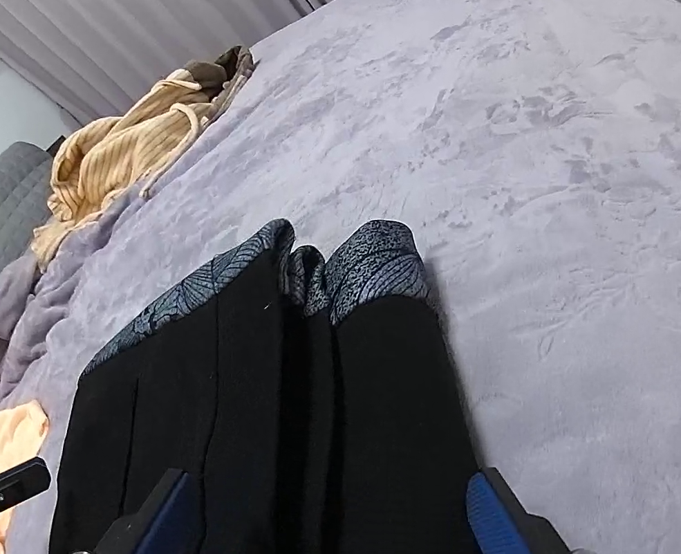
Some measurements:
[request] What depth does the camera see the surface at (92, 230) at?
[reply] around 80.8 cm
[request] Could you estimate how far the surface at (61, 442) is from the camera?
[reply] around 39.7 cm
[request] How far does the surface at (583, 236) lie from the point of view of this shot?
[reply] around 18.8 cm
[request] Distance to the surface at (391, 47) exceeds distance to the surface at (558, 234) by how much?
[reply] around 36.1 cm
[request] I need to know which of the surface at (365, 137) and the surface at (474, 321) is farther from the camera.
[reply] the surface at (365, 137)
[request] Please estimate how far the surface at (61, 442) lies from the surface at (365, 137).
[reply] around 47.3 cm
